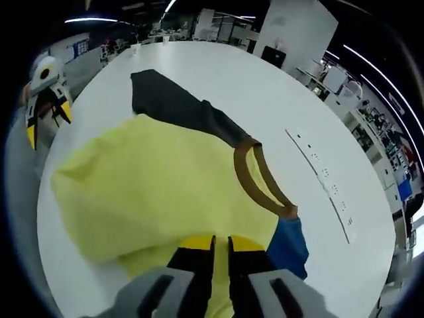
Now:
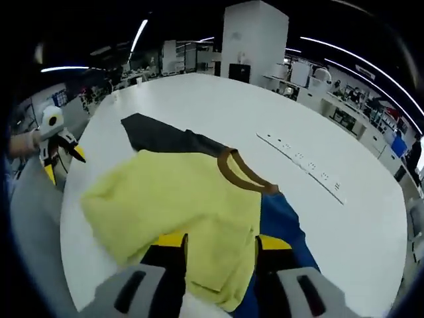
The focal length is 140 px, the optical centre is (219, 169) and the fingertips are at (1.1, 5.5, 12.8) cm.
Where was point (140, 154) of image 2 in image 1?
[138, 119]
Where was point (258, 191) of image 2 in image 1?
[276, 212]
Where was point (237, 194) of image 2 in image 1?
[249, 209]
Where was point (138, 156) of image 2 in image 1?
[134, 122]
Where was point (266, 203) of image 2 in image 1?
[281, 230]
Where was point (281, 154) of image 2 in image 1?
[308, 164]
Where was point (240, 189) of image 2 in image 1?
[254, 204]
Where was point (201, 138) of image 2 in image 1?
[219, 115]
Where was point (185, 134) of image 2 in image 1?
[201, 106]
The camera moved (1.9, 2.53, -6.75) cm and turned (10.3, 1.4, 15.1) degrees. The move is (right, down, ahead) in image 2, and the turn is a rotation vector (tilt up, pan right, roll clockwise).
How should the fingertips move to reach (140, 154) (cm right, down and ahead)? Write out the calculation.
Match in image 1: (138, 119)
Lens distortion: too large to triangulate
Depth ≈ 27.1 cm
Right of the camera ≈ -17.4 cm
Down from the camera ≈ -3.5 cm
From the fingertips = (right, down, depth) − fingertips = (-17.4, -3.5, 27.1) − (1.1, 5.5, 12.8) = (-18.5, -9.0, 14.3) cm
Would closing now pinch that exact spot? no
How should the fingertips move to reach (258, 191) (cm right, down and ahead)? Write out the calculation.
Match in image 1: (276, 212)
Lens distortion: small
Without the rotation = (276, 212) rotated by (-10.3, -1.4, -15.1) degrees = (289, 223)
Shift in y = 223 − 191 = 32 px
Pixels from centre = 223 − 169 = 54 px
Depth = (focal length × move down − pixels from centre × move ahead) ÷ shift = (140 × 2.53 − 54 × (-6.75)) ÷ 32 = (354.2 − (-364.5)) ÷ 32 = 718.7 ÷ 32 = 22.5 cm
Right of the camera ≈ 6.5 cm
Down from the camera ≈ 3.5 cm
From the fingertips = (right, down, depth) − fingertips = (6.5, 3.5, 22.5) − (1.1, 5.5, 12.8) = (5.4, -2.0, 9.7) cm
Would closing now pinch that exact spot? no
